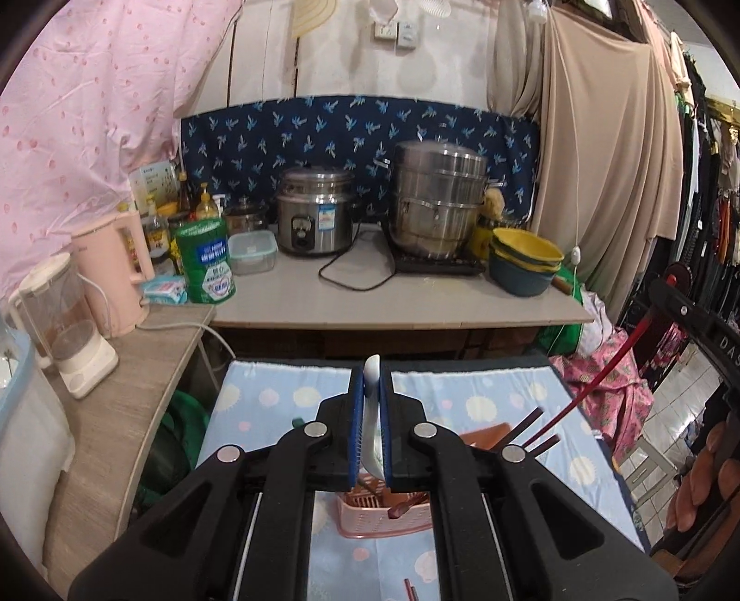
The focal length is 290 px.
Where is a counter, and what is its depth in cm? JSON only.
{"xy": [393, 301], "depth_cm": 68.5}
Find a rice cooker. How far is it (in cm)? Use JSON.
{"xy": [315, 217], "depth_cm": 77.1}
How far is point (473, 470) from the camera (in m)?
0.060
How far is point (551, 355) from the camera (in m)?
0.878
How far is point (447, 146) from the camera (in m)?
0.650
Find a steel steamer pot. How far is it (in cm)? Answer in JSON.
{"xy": [440, 199], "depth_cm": 69.5}
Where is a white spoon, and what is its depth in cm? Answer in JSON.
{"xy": [371, 416], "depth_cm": 11.9}
